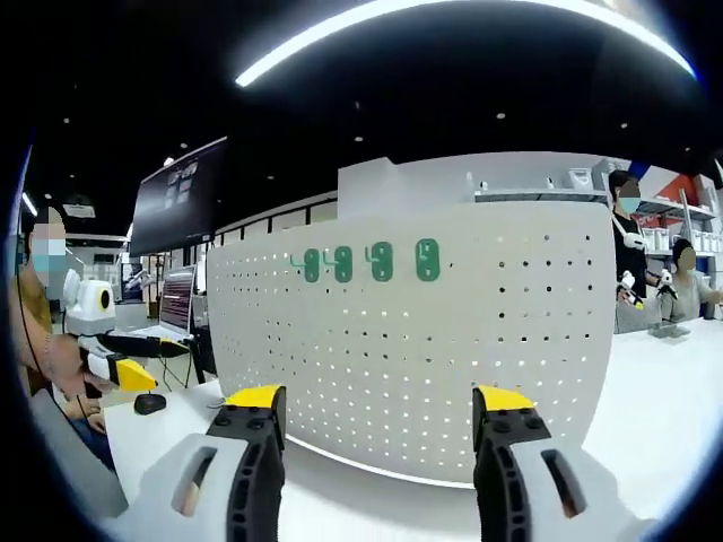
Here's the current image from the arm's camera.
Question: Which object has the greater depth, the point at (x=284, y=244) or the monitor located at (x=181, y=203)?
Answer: the monitor located at (x=181, y=203)

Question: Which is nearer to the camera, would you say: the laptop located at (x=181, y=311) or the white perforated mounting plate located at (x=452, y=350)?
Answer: the white perforated mounting plate

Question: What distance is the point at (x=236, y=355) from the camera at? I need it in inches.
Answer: 16.1 inches

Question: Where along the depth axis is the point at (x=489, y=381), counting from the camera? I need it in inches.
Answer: 8.7 inches

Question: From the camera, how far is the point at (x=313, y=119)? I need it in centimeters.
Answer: 219.7 centimeters

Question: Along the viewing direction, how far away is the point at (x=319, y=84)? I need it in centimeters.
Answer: 170.6 centimeters

